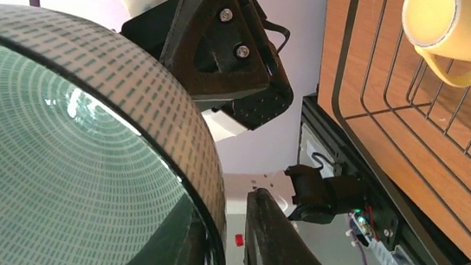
**How much up or down, in gripper terms, separates the jaws' aim from the yellow mug (centimetres)?**
1.0 up

**How far must I translate sideways so my jaws align with the yellow mug (centimetres)?**
16.0 to the right

**Find the left/right offset of the dish rack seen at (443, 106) relative to the tips of the gripper. (Unit: centimetres)**
25.7 to the right

**In the direction the gripper is pointing, how far off is the dish rack (centimetres)? Leave out the unit.**
27.4

**From the tips of the fingers, how far forward along the approach axis is the yellow mug (centimetres)? Leave out the unit.**
17.1

